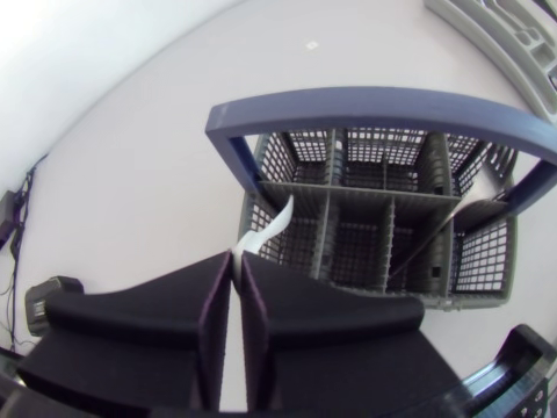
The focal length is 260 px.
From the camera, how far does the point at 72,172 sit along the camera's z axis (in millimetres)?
458

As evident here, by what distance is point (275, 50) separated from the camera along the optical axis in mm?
399

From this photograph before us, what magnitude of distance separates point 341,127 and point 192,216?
0.949 ft

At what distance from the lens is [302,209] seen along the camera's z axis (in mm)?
262

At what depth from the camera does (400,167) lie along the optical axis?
27.3 cm

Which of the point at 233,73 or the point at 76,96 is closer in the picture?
the point at 233,73

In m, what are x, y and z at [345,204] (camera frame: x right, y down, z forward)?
(0.058, -0.003, 0.222)

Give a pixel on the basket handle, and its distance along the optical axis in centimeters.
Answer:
(384, 110), 8.9 centimeters

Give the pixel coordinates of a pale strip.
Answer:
[269, 223]

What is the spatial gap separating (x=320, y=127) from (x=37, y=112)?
72.3 cm

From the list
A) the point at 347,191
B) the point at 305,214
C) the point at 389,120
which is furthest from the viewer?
the point at 305,214

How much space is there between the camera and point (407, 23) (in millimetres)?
351

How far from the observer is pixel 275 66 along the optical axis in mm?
388

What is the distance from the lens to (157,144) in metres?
0.404

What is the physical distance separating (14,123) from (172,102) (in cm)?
48.0

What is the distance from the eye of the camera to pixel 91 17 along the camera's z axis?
0.333 m

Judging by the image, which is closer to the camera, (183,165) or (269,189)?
(269,189)

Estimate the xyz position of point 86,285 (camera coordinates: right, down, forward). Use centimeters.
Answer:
(-33.1, 14.4, 36.1)

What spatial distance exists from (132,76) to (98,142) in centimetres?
18.5
